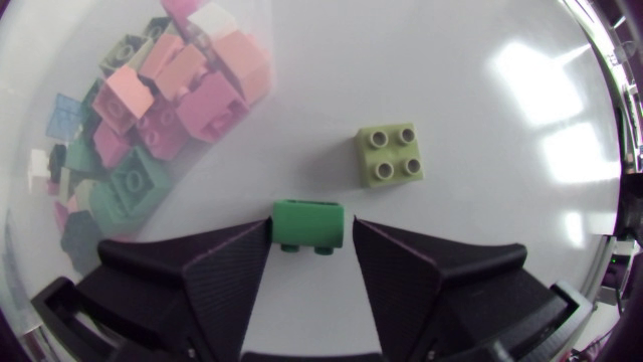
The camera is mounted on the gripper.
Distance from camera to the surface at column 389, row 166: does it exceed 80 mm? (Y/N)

Y.

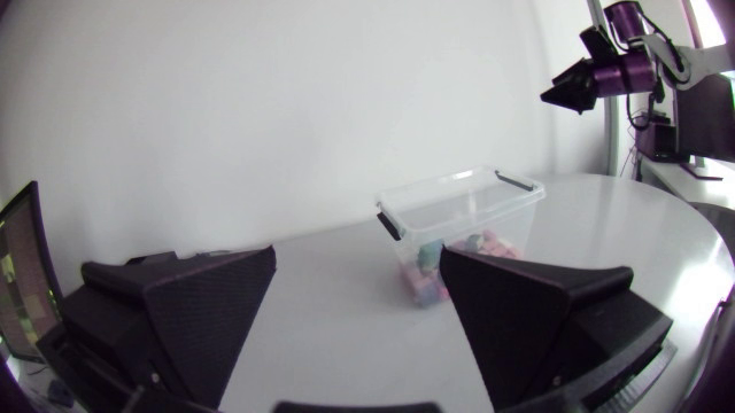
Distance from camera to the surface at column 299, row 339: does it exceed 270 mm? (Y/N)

Y.

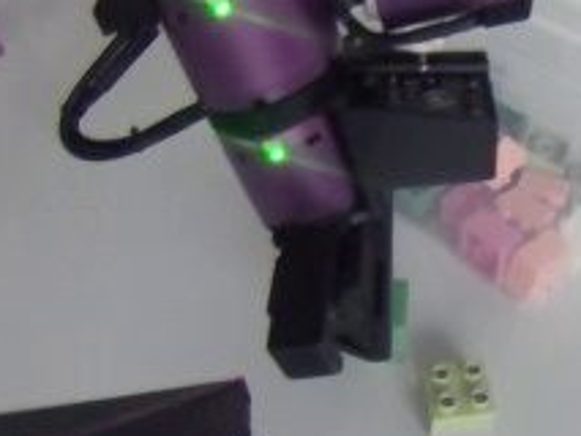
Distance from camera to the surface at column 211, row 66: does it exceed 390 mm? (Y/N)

N.

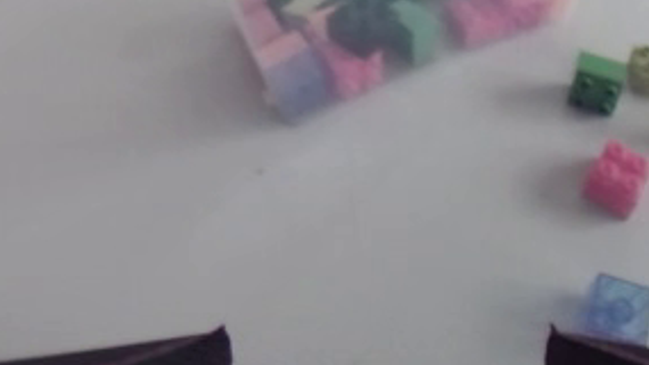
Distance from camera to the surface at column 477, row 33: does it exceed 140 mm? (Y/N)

Y.

